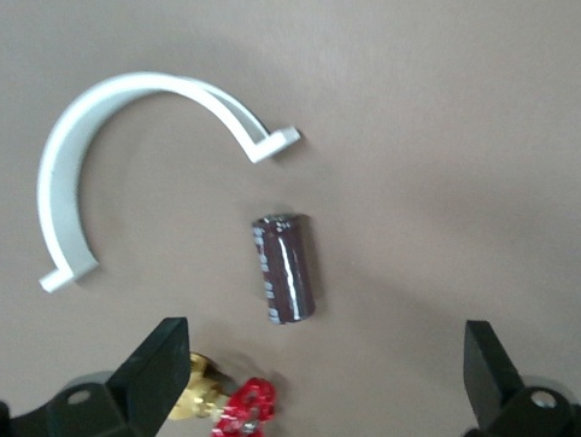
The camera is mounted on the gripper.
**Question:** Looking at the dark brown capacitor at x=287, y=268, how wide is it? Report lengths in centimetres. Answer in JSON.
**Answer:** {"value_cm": 2.7}

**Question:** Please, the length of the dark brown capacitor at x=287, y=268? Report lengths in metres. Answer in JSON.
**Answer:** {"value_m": 0.066}

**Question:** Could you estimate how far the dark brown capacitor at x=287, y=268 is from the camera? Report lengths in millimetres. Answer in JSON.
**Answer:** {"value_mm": 280}

